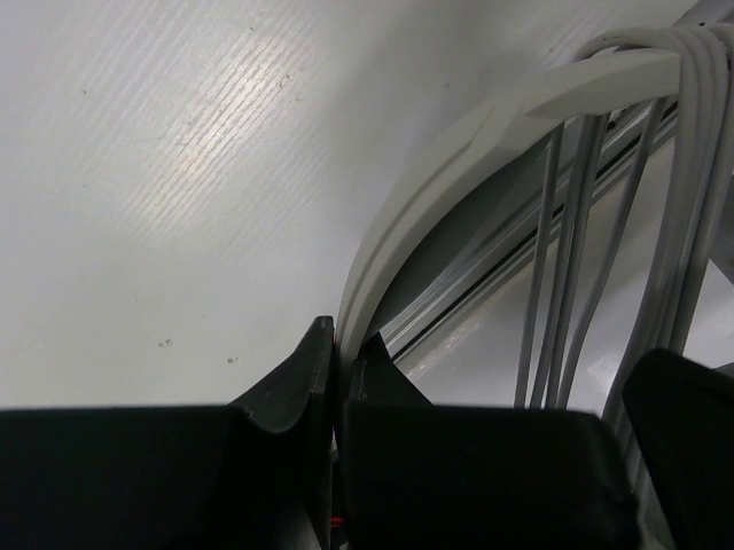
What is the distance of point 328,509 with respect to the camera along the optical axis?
10.2 centimetres

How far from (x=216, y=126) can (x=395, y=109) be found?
88mm

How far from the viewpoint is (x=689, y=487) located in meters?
0.075

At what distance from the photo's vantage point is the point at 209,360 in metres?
0.283

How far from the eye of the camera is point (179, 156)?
0.223 meters

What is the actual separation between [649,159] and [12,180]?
32.5 cm

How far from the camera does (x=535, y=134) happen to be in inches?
3.90

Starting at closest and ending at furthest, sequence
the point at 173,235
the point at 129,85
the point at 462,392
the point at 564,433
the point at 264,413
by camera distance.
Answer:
1. the point at 564,433
2. the point at 264,413
3. the point at 129,85
4. the point at 173,235
5. the point at 462,392

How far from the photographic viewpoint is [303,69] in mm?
209

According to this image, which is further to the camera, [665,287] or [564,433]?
[665,287]

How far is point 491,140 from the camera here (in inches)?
3.89

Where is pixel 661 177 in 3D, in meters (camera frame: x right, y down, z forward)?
(0.155, -0.054, 0.234)

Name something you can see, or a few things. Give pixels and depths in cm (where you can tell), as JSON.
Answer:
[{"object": "grey cable", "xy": [570, 288]}, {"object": "thin white headband", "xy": [459, 150], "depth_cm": 10.2}]

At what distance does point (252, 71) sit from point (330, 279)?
0.376 feet

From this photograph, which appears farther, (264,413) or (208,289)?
(208,289)

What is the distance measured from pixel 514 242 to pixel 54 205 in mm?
249

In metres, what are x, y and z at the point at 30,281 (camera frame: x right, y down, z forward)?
(-0.188, 0.001, 0.249)

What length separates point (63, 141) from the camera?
8.52 inches
